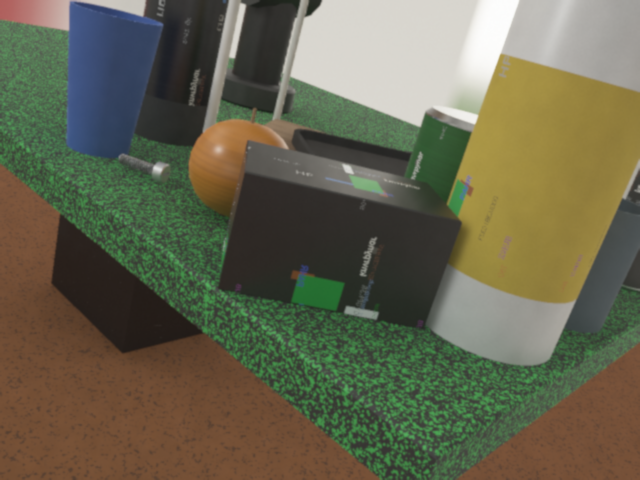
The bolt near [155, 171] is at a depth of 18.5 inches.
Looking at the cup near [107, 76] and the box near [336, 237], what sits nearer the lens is the box.
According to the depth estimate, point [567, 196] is 12.4 inches from the camera.
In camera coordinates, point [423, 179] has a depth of 16.8 inches.
